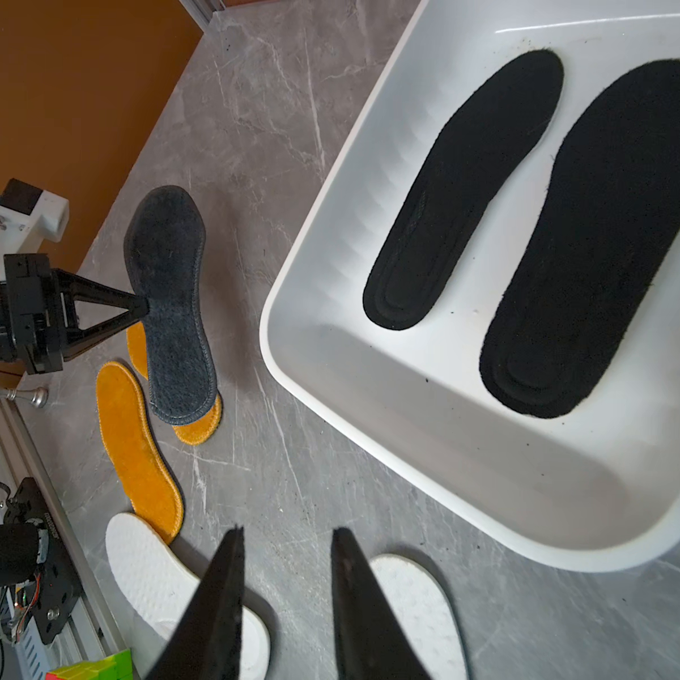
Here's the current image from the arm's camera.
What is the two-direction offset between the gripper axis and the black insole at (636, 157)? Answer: right by 222 millimetres and up by 73 millimetres
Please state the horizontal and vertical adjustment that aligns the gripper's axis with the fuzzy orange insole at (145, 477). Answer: left by 154 millimetres and down by 223 millimetres
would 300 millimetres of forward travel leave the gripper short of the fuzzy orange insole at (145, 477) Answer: no
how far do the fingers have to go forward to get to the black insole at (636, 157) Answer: 205 millimetres
